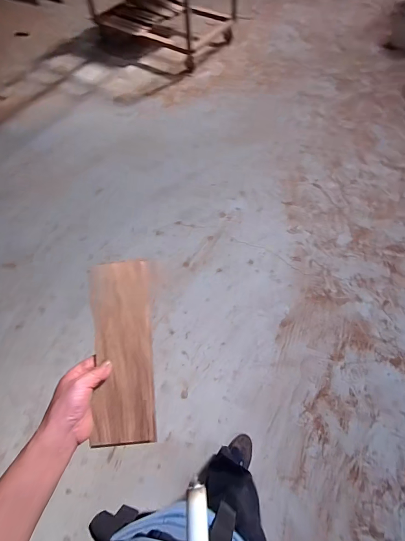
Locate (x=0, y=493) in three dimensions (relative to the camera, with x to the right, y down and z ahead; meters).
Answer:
(-0.236, 0.260, 0.349)

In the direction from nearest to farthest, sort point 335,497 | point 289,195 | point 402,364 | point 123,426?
point 123,426
point 335,497
point 402,364
point 289,195

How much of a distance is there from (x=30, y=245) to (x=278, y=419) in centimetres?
161.9

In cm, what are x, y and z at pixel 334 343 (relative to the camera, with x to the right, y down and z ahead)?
(61.8, 34.3, 140.0)

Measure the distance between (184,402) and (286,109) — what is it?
2.095m

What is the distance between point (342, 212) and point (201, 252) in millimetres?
852

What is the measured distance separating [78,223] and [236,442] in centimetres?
142.0

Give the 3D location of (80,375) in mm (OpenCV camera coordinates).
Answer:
(-178, 153, 435)

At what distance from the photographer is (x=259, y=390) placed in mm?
1332

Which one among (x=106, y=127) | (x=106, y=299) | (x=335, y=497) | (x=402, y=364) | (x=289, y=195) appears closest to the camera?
(x=106, y=299)

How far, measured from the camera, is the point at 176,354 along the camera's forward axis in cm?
139.9

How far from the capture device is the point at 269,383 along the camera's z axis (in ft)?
4.421

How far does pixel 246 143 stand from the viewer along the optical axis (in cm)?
210.1

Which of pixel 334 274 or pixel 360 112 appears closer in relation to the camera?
pixel 334 274

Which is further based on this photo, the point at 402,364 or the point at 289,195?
the point at 289,195

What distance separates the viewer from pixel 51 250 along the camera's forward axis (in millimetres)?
1723

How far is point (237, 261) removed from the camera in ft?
5.438

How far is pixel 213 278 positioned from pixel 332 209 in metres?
0.823

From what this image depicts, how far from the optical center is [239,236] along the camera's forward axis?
1737 millimetres

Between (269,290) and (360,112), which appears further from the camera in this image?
(360,112)

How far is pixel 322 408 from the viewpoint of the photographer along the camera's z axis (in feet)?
4.190

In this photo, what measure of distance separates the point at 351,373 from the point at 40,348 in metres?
1.440

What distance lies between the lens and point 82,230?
1.743 metres
